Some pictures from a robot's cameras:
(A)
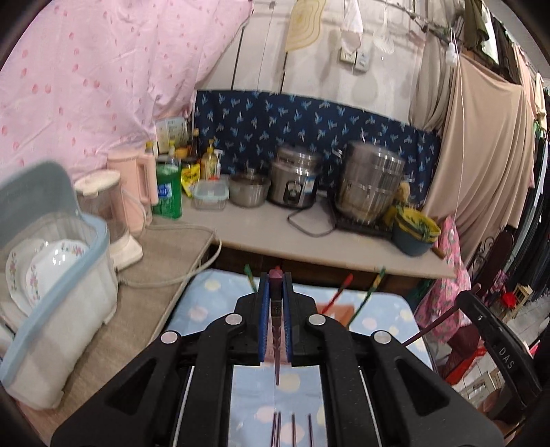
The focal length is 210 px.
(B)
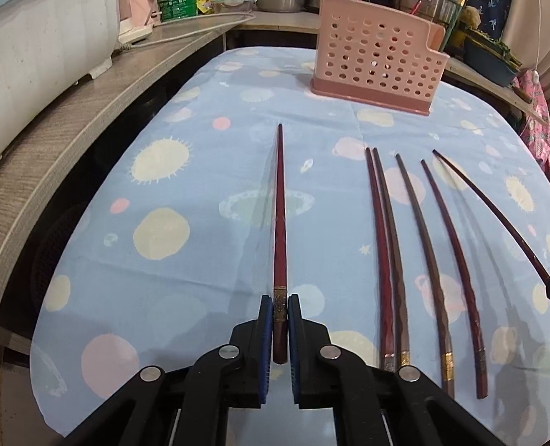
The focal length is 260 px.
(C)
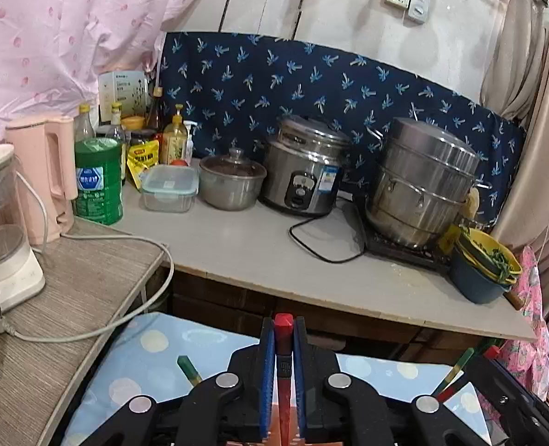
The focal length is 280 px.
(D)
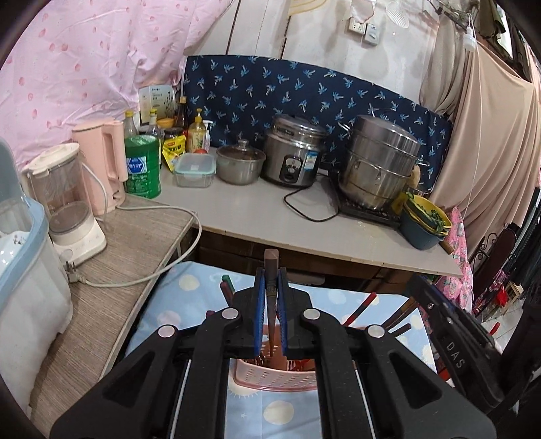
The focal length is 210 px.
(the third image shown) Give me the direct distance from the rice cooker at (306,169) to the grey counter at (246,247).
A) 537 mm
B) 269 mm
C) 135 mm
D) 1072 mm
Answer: B) 269 mm
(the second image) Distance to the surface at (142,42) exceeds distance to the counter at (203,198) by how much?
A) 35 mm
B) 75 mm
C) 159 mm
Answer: C) 159 mm
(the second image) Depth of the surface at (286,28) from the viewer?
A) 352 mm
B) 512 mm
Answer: B) 512 mm
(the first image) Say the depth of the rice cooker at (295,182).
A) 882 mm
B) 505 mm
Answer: A) 882 mm
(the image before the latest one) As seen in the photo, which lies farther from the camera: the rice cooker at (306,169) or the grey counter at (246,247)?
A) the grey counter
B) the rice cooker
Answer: B) the rice cooker
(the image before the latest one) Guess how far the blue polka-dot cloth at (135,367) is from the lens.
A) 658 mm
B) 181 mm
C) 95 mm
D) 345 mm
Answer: D) 345 mm
